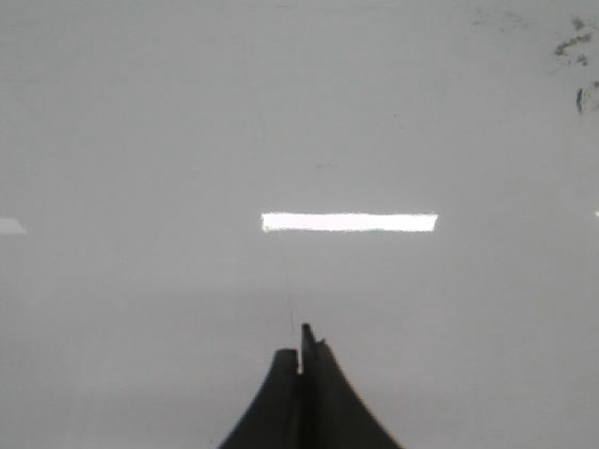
Q: Which way must you shift to be aligned with the bare board located at (119, 128): left or right?
A: Left.
Q: How far must the jaws travel forward to reach the level of the bare board located at (119, 128)? A rough figure will do.
A: 22 centimeters.
